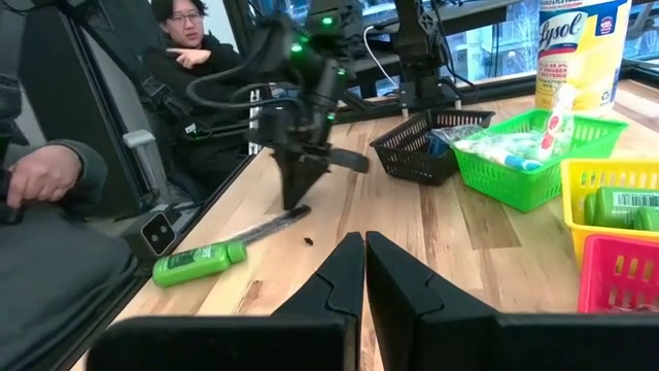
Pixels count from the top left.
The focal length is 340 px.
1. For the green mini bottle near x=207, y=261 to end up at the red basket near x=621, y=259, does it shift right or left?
right
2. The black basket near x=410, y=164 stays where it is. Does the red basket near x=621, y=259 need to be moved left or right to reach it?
left
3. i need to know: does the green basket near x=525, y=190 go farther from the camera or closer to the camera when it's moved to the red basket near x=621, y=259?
closer
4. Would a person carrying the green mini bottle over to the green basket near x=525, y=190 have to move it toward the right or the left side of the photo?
right
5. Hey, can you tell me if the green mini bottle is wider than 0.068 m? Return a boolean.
false
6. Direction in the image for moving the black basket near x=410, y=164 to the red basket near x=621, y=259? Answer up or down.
down
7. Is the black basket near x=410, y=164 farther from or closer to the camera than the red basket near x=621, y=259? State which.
farther
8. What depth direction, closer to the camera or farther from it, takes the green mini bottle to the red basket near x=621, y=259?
closer
